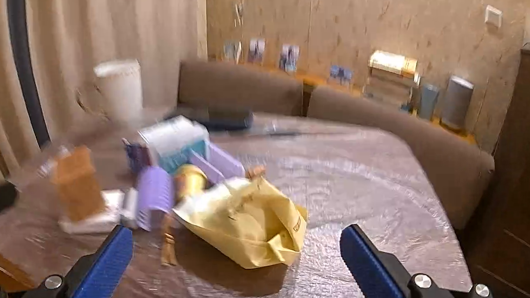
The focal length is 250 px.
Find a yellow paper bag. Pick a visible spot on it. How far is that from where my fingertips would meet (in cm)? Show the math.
Where the fingertips would meet: pixel (239, 228), depth ≈ 12.9 cm
Yellow paper bag: pixel (249, 221), depth ≈ 21.7 cm
Forward = object depth − fingertip depth = 21.7 − 12.9 = 8.8 cm
Right of the fingertips ≈ 1.0 cm
Down from the fingertips ≈ 1.8 cm
Distance = √(forward² + right² + down²) = √(8.8² + 1.0² + 1.8²) = 9.0 cm
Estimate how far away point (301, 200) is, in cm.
30.2
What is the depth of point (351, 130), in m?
0.46
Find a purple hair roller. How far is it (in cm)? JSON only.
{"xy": [153, 186], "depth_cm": 28.4}
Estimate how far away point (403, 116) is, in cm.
88.4
